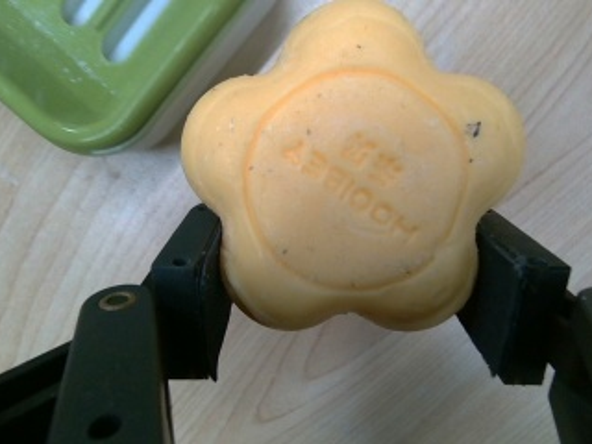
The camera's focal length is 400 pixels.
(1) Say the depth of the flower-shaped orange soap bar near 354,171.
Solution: 2.4 inches
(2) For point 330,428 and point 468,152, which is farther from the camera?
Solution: point 330,428
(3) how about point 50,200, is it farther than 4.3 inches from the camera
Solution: yes
